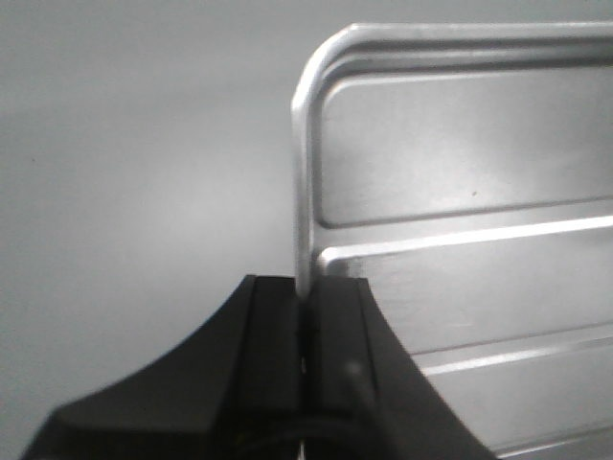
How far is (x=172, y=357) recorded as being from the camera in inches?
3.11

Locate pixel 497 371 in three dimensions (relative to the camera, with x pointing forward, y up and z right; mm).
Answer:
(173, -59, 73)

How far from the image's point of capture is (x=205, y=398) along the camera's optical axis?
64mm

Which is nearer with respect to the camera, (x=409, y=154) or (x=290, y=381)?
(x=290, y=381)

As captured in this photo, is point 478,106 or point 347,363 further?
point 478,106

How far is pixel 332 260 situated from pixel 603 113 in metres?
0.10

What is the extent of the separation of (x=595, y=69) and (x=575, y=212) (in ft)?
0.15

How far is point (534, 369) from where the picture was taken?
175mm

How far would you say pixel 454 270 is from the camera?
0.16m

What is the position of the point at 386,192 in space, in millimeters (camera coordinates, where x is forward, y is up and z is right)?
(146, 5, 28)

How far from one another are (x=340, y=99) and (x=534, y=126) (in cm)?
6.6

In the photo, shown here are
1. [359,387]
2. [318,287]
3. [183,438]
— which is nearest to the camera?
[183,438]

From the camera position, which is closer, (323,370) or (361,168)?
(323,370)

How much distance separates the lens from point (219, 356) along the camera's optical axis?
0.08 m

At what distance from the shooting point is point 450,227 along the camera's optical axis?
15.5 cm

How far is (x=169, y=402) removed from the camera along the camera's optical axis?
63 mm

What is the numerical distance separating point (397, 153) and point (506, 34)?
44mm

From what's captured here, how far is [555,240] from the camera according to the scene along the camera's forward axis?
0.532ft

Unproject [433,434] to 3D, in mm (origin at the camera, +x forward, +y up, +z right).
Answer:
(63, -30, 18)

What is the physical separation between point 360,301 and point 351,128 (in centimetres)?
5.6

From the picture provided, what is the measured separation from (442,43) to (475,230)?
0.205ft

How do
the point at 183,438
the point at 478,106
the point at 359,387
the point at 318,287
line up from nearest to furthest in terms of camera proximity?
the point at 183,438 < the point at 359,387 < the point at 318,287 < the point at 478,106

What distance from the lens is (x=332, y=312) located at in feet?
0.31
